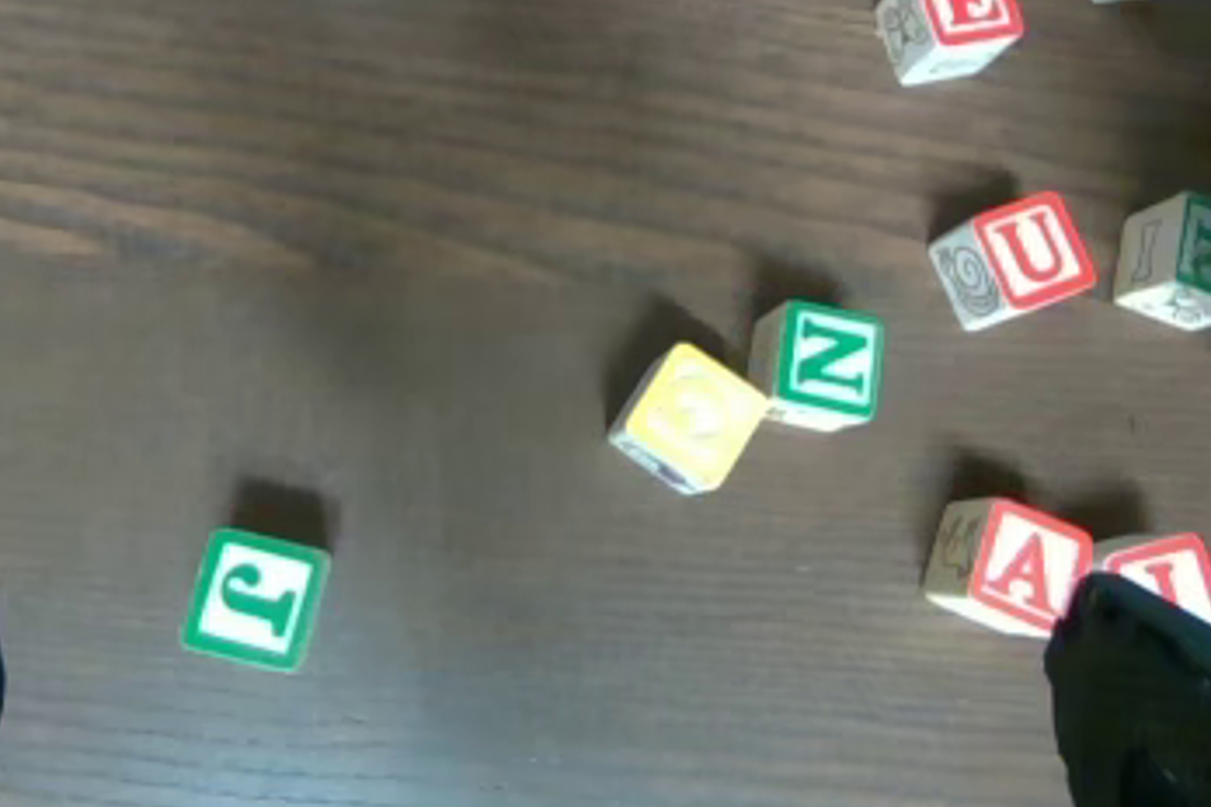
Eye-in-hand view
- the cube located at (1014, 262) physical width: 4 cm
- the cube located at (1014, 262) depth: 33 cm
